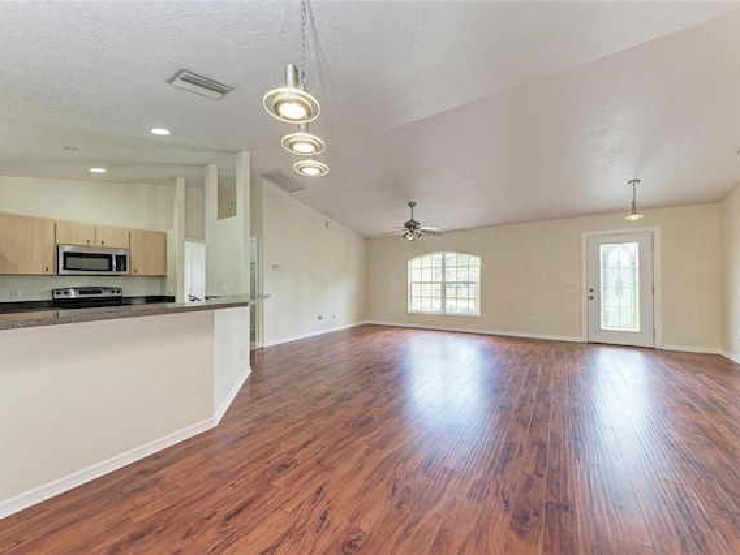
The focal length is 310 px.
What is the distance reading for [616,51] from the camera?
2.18 m

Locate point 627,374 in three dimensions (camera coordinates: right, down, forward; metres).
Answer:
(3.47, 1.31, 4.18)

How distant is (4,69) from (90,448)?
8.47ft

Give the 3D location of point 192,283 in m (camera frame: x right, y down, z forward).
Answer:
(-3.43, 0.11, 6.08)

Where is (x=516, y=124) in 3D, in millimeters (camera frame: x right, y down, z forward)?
(1621, -1687, 3433)

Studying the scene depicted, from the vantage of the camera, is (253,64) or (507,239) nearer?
(253,64)

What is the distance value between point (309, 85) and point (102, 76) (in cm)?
146

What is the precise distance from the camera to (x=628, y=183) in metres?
4.72

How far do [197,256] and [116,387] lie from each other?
4532 mm

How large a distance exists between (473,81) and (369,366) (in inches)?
144

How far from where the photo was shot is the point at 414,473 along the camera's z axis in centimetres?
204

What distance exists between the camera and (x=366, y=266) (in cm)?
932

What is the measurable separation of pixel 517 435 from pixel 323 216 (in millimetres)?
6028

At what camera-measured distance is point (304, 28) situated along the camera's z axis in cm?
191

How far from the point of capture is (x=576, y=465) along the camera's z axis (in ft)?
6.91

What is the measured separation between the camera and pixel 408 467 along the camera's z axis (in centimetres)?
212

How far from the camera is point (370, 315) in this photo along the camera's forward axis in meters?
9.29

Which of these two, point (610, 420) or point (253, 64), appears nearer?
point (253, 64)

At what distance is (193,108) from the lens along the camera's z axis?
110 inches

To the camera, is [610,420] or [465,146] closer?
[610,420]

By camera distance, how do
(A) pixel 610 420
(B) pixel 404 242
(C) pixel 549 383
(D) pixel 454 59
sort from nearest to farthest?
(D) pixel 454 59, (A) pixel 610 420, (C) pixel 549 383, (B) pixel 404 242

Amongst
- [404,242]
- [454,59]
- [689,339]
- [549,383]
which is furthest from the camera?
[404,242]

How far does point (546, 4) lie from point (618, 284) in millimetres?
6023
